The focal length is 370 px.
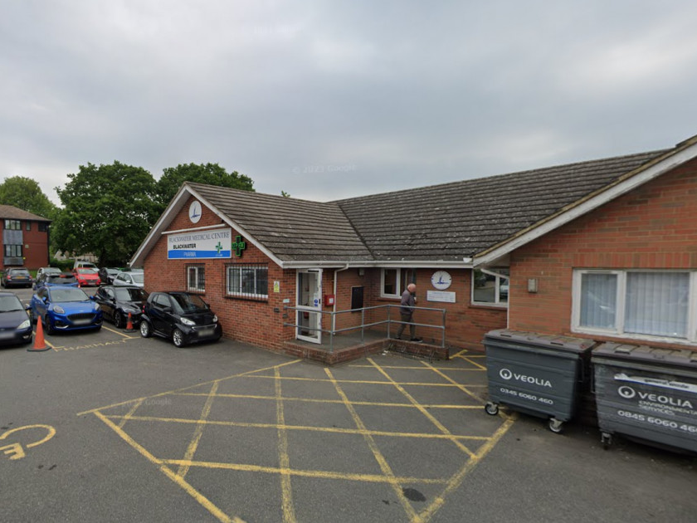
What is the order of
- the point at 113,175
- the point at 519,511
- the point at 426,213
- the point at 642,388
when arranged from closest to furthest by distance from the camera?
the point at 519,511 < the point at 642,388 < the point at 426,213 < the point at 113,175

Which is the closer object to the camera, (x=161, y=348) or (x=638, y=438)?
(x=638, y=438)

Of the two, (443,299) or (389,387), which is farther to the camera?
(443,299)

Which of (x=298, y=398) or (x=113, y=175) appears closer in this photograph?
(x=298, y=398)

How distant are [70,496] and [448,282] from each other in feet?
30.5

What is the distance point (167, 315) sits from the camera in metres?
10.5

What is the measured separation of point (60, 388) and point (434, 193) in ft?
42.1

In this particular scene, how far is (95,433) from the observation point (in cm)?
507

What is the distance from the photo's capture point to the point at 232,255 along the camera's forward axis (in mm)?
11160

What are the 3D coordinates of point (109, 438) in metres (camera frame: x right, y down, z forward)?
(-3.29, 2.43, 4.95)

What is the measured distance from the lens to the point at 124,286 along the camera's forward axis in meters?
14.1

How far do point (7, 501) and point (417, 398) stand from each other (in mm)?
5663

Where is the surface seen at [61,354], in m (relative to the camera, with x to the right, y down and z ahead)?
(-7.29, 2.37, 9.13)

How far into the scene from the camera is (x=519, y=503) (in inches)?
152

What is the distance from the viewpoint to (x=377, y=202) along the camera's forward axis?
16.2 meters

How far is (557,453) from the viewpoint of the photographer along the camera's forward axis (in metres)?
4.88

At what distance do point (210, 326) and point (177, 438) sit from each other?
19.2 feet

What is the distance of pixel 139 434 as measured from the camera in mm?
5110

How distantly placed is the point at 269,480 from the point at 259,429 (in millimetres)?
1301

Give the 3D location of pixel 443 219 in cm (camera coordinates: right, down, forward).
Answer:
(319, -141, 1244)

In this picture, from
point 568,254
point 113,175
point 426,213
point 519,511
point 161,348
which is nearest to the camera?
point 519,511

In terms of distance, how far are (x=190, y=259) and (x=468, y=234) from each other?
9.45m

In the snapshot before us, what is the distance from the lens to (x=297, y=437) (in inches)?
204
